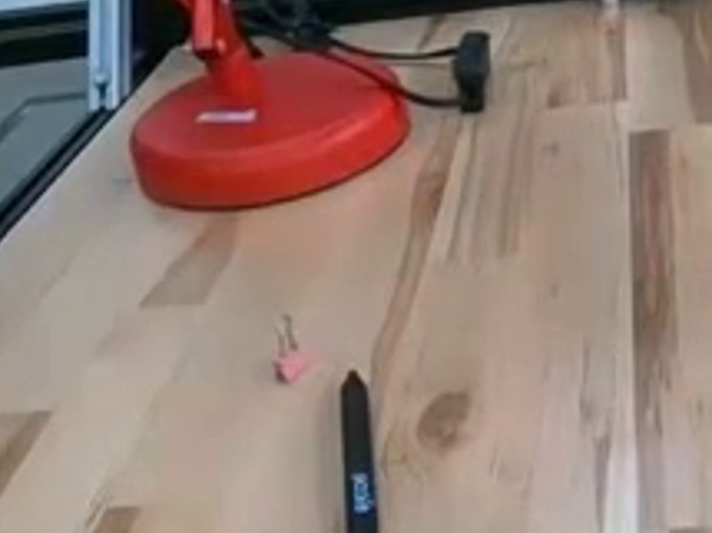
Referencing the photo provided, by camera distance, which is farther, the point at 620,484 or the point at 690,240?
the point at 690,240

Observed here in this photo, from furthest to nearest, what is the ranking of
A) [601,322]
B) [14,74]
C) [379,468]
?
[14,74] > [601,322] > [379,468]

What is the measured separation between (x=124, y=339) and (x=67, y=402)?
0.141 feet

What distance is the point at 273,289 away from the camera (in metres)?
0.476

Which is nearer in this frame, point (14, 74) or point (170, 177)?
point (170, 177)

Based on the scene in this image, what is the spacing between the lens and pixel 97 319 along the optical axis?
486mm

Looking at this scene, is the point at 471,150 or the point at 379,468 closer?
the point at 379,468

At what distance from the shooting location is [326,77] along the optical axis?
0.610m

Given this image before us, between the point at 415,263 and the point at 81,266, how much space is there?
16.7 centimetres

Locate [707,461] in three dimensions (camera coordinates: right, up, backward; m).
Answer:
(0.112, -0.061, -0.324)

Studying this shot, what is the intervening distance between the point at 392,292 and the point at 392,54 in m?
0.285

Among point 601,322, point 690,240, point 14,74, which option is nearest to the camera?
point 601,322

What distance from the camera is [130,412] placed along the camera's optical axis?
0.419 metres

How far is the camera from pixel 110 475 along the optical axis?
0.387m

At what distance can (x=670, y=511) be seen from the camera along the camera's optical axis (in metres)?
0.309

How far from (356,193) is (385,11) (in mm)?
262

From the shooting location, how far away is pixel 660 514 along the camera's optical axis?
1.014 ft

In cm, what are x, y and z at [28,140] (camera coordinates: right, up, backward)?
(-19.6, 7.4, -70.3)

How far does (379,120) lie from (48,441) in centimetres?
24.2

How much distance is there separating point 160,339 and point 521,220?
0.165 metres

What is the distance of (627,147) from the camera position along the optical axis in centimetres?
52.3

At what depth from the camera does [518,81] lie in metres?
0.624

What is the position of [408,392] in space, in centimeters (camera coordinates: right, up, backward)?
(2.0, -4.6, -39.1)
